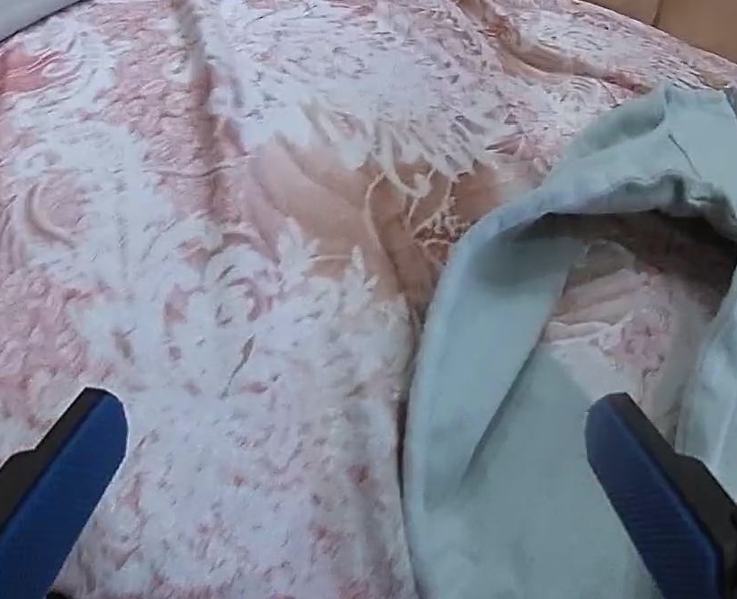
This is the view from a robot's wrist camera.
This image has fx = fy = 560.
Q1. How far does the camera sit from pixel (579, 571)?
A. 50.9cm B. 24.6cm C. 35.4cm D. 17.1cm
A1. D

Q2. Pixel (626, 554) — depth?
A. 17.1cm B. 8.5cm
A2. A

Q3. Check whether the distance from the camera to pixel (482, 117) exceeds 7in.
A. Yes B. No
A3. A

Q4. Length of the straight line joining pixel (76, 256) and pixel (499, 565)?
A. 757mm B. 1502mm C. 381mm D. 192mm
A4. D

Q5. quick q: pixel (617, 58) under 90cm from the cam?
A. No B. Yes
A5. B

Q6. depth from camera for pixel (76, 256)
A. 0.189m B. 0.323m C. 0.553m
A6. A

